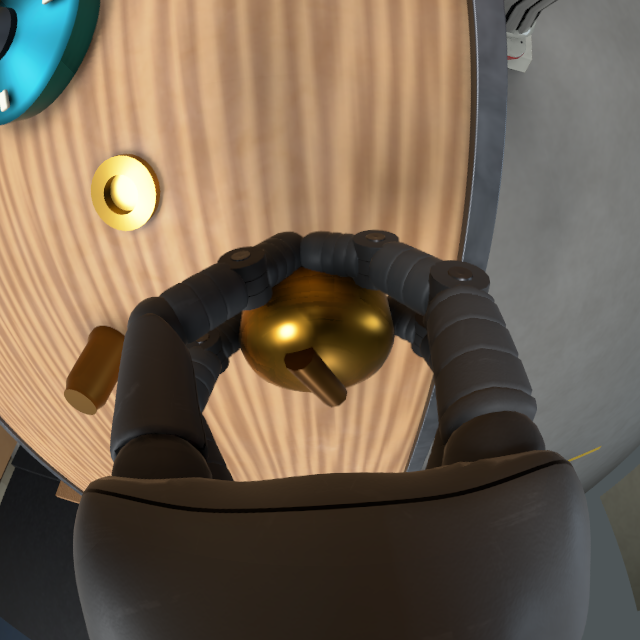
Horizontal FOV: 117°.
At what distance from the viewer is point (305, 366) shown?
10.6cm

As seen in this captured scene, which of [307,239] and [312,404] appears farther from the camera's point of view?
[312,404]

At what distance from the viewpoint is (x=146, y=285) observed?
27.7cm

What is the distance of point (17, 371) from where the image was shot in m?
0.355

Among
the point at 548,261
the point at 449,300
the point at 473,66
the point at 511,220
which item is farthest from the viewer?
the point at 548,261

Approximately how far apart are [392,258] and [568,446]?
414.4cm

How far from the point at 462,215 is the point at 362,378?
196 millimetres

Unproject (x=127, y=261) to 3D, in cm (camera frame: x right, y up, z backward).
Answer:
(-18.6, 5.6, -26.0)

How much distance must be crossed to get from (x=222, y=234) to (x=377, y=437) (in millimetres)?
367

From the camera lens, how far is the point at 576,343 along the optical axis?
1580 mm

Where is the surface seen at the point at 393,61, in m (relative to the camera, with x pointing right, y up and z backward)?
(0.054, 0.188, -0.170)

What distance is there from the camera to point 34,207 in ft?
0.690

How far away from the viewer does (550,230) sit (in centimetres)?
111.9

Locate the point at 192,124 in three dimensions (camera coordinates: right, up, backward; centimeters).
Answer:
(-9.7, 14.9, -19.3)

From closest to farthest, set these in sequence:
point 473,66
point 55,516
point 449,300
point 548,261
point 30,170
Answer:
1. point 449,300
2. point 473,66
3. point 30,170
4. point 548,261
5. point 55,516

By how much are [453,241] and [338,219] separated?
0.354 ft

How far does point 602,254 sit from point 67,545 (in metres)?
4.552

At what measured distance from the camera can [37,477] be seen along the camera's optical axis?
2153mm

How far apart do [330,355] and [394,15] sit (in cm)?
24.0

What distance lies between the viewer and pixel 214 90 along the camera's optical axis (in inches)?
7.03

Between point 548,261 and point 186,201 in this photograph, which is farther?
point 548,261

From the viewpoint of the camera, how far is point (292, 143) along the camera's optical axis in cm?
20.9

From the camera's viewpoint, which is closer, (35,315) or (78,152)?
(78,152)
